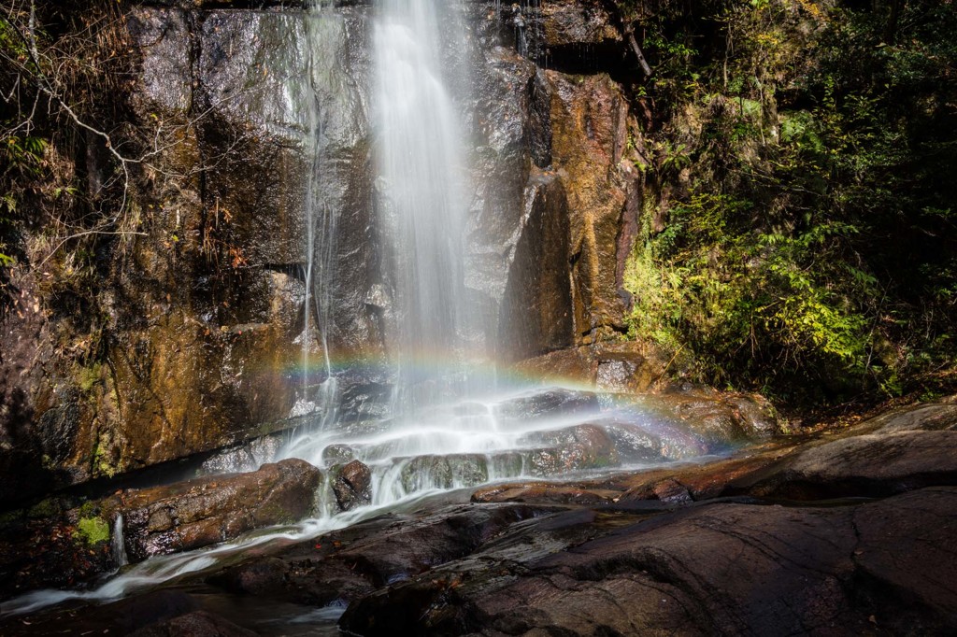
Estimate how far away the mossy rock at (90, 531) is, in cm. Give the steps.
Endpoints: (75, 532), (110, 532)
True size ~ 34.1 cm
Size in the image = 110 - 75 = 35 px
Focal length ~ 600 px
Distance from the camera = focal length * true size / size in the image = 600 * 34.1 / 35 = 584.6 cm
